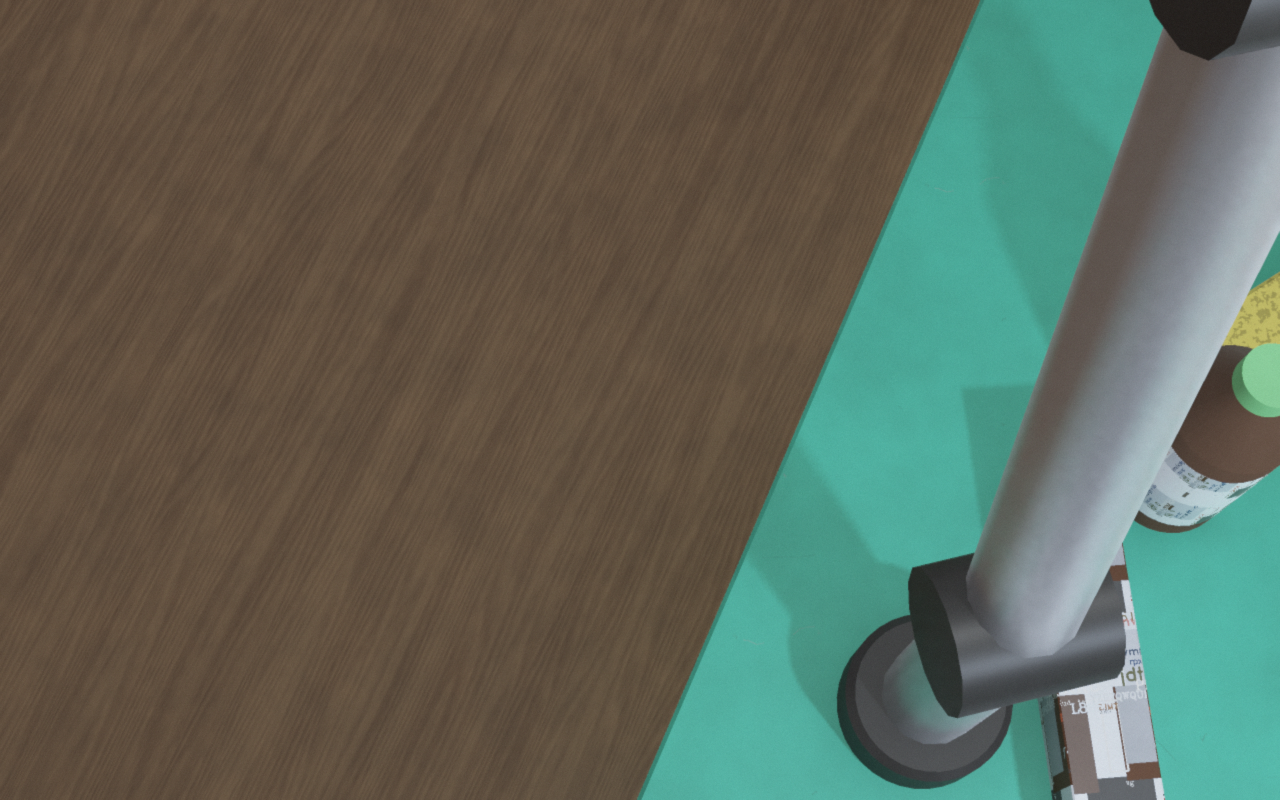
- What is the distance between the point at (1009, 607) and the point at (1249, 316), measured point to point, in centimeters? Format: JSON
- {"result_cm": 36.5}
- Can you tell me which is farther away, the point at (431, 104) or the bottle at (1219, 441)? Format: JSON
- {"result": "point at (431, 104)"}
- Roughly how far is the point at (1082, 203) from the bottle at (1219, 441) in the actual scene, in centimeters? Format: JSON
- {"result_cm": 20.7}
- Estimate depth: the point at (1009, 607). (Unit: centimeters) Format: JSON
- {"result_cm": 71.1}
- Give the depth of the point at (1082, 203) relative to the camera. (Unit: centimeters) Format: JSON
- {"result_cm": 105.0}
